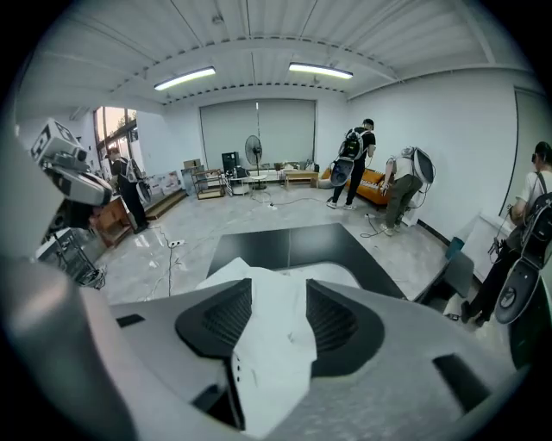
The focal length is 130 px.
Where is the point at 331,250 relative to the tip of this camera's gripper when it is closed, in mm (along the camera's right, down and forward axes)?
(185, 57, 277)

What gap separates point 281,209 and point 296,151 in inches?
103.70

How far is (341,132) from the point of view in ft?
11.315

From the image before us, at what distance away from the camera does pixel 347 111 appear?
3.116 m

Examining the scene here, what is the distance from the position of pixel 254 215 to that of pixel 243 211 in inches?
11.61

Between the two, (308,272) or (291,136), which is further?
(291,136)

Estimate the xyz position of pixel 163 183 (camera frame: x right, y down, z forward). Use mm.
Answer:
(-3367, -981, 3119)

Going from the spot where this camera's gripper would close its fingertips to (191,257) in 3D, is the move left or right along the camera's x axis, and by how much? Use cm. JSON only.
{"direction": "left", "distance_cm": 98.9}

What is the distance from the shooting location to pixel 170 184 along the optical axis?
10.898ft

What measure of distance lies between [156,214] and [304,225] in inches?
121.22

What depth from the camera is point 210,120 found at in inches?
127.00

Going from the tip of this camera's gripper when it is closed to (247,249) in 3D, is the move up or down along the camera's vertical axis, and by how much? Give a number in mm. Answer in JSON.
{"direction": "down", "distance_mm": 56}

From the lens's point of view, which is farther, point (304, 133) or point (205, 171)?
point (304, 133)

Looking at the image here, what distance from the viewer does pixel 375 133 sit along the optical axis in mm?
2401

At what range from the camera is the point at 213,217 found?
2.245 m

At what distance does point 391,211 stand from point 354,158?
944 millimetres

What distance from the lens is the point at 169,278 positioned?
1062 mm

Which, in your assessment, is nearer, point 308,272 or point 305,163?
point 308,272

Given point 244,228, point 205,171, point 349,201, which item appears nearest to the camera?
point 244,228

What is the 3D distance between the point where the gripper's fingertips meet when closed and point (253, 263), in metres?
0.265

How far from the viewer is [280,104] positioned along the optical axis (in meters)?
3.197

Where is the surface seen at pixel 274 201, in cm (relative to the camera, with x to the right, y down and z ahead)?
(-1.6, -31.6, 279.5)

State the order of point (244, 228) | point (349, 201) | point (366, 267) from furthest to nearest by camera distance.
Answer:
1. point (349, 201)
2. point (244, 228)
3. point (366, 267)

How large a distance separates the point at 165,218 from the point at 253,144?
281.5 centimetres

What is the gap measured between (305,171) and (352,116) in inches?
93.04

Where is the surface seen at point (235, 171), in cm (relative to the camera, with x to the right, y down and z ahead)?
(-98.8, -107.3, 300.2)

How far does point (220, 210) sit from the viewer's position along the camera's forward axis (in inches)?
98.03
